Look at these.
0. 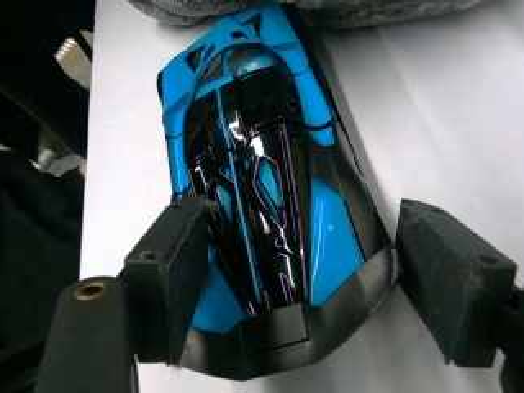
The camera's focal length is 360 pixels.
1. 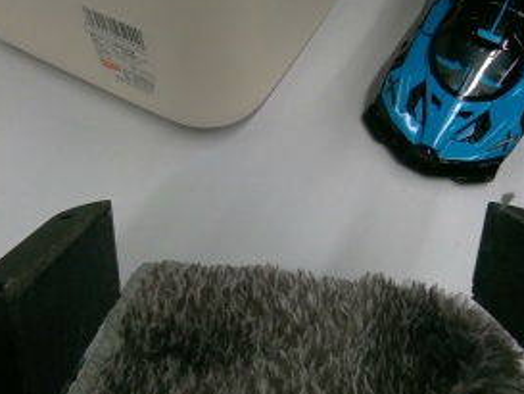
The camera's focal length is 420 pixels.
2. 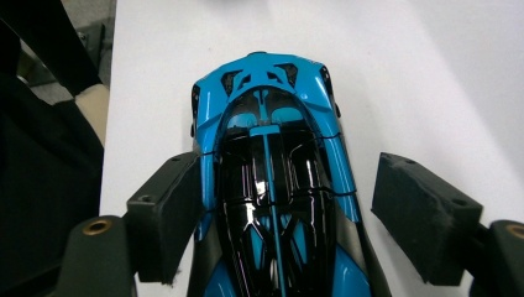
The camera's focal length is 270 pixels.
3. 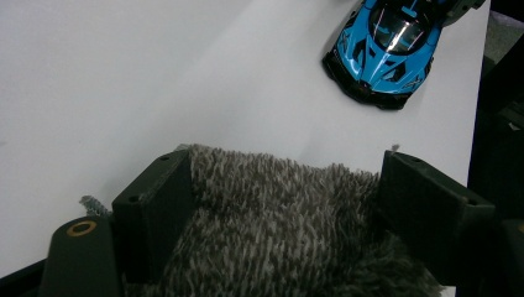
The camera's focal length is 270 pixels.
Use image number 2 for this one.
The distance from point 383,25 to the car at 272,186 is 13.9 cm.
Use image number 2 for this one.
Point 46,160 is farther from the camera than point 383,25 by 4.8 cm.
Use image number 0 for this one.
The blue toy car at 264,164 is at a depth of 8.9 cm.
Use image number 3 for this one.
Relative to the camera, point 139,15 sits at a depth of 19.0 cm.
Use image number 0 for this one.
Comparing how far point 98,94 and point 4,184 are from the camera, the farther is point 4,184.
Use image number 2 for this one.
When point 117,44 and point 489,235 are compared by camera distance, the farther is point 117,44.
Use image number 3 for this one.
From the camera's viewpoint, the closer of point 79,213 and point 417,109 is point 79,213.
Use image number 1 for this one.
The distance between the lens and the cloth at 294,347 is 11.2 cm.
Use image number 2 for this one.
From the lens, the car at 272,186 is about 9.4 cm away.
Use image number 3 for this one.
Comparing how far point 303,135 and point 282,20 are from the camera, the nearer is point 303,135.
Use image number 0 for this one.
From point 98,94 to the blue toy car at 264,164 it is 16.3 cm.
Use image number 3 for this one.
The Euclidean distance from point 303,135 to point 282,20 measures 10.0 cm.
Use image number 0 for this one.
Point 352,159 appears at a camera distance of 9.2 cm.
